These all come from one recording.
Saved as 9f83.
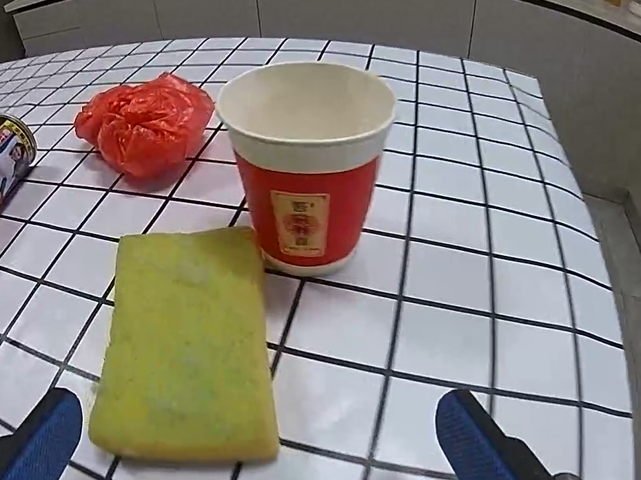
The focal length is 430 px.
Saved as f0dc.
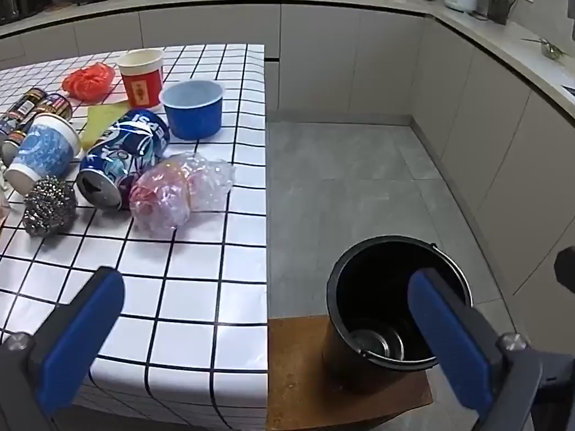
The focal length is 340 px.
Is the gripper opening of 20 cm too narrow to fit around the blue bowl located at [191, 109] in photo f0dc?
no
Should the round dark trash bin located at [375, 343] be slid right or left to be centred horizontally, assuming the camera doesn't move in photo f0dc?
left
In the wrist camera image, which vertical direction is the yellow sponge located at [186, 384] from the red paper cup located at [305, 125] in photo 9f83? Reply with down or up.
down
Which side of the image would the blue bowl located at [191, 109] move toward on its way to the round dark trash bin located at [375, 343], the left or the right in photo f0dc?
right
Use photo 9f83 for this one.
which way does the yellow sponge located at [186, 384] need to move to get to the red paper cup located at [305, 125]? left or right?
right
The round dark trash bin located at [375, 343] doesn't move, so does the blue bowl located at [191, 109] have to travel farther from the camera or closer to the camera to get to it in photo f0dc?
farther
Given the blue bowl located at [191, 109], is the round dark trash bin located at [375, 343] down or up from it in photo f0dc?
down
